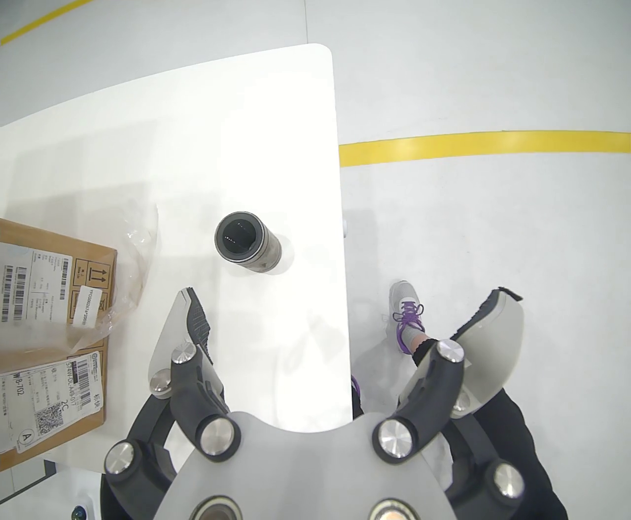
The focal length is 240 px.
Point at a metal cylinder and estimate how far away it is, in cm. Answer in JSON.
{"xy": [244, 241], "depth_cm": 25.3}
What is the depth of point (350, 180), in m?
0.98
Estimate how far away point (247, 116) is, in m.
0.35
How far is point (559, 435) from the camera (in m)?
0.73
